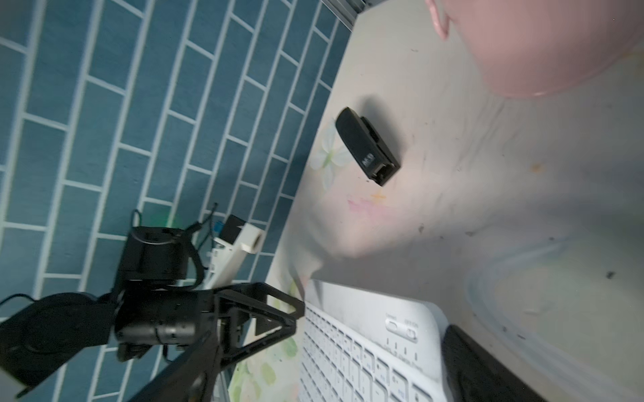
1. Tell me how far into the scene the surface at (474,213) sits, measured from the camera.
18.0 centimetres.
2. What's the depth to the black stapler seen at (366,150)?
24.6 centimetres.
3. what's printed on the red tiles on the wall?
The wall tiles are blue-grey, not red, and they look plain.
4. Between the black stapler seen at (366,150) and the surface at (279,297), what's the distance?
20.3 centimetres.
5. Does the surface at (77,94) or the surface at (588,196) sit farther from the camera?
The surface at (77,94).
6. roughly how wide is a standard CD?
about 12 cm across
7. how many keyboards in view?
just one
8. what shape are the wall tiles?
long rectangles
